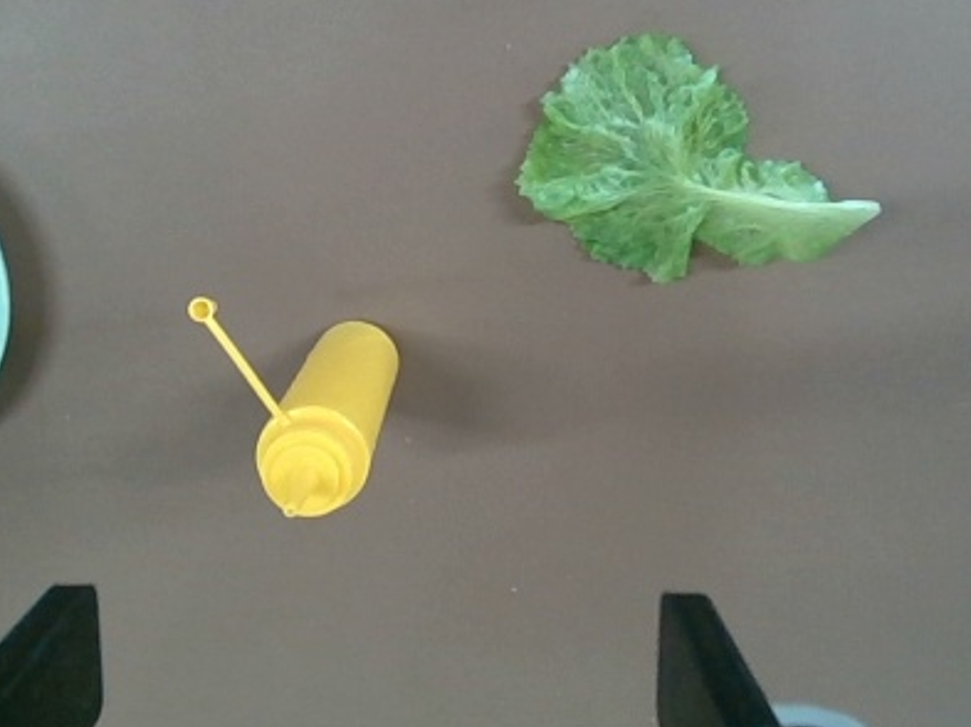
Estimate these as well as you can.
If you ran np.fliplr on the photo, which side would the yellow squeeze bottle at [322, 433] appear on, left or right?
right
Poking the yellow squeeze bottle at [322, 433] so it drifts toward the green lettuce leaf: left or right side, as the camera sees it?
left
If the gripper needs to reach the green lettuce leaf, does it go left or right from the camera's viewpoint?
right
